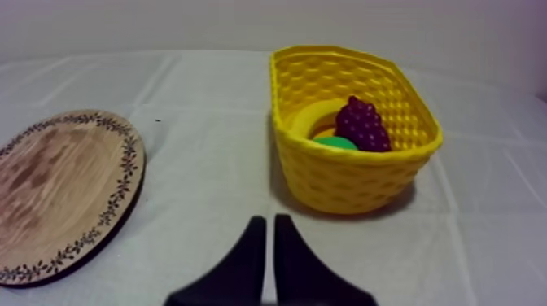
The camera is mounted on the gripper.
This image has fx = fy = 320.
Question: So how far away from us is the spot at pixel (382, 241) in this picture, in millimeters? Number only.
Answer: 311

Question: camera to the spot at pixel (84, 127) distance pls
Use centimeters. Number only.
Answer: 40.5

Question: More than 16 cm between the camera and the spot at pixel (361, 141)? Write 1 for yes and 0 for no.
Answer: 1

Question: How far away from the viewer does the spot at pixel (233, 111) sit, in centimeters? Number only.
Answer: 45.8

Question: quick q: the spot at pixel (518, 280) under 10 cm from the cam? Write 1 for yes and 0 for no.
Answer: 0

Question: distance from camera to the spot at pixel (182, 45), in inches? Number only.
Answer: 23.7

